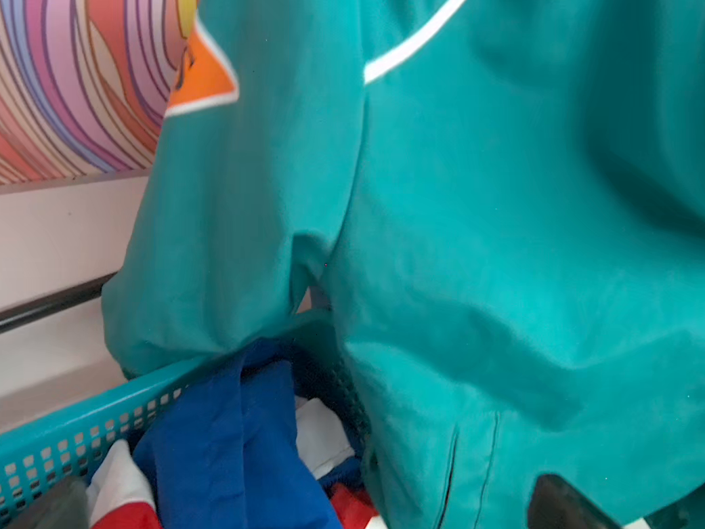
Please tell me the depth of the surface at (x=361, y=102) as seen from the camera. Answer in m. It's 0.165 metres away.
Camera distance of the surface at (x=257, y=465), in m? Looks like 0.284 metres.
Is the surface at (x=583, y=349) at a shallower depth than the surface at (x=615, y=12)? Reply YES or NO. NO
